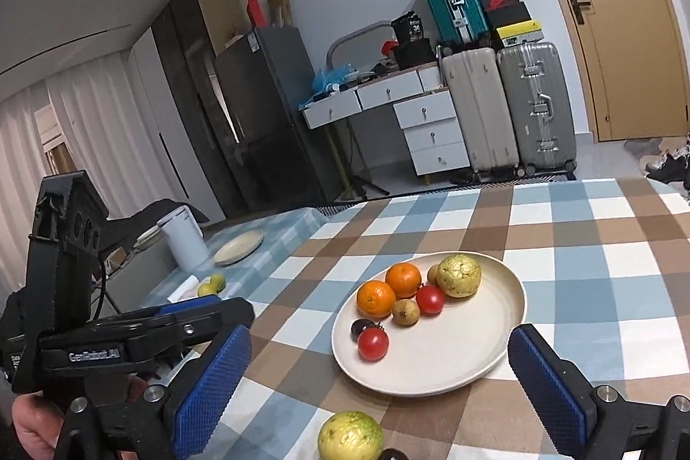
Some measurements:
<question>Camera-relative depth: does the yellow-green fruit located at <349, 439> move closer or farther to get to the red tomato located at <372, 345>?</question>
<answer>Farther</answer>
<question>The cream plate located at <242, 245>: which way does the yellow-green fruit located at <349, 439> have to move to get there, right or left?</question>
<answer>Left</answer>
<question>Quick one: the red tomato located at <372, 345> wider than 7 cm?</question>
<answer>No</answer>
<question>If the robot picked up the red tomato located at <372, 345>, which horizontal direction would it need to carry it to reach the cream plate located at <242, 245>?</question>
<answer>Left</answer>
<question>Which way does the red tomato located at <372, 345> have to go in the picture to reach the yellow-green fruit located at <349, 439>? Up or down?</question>
<answer>Down</answer>
<question>i need to know: does the red tomato located at <372, 345> go farther from the camera or closer to the camera when it's moved to the cream plate located at <242, 245>?</question>
<answer>Farther</answer>
<question>If the red tomato located at <372, 345> were slid to the cream plate located at <242, 245>, which way would it move in the image, down or up?</question>
<answer>Up</answer>
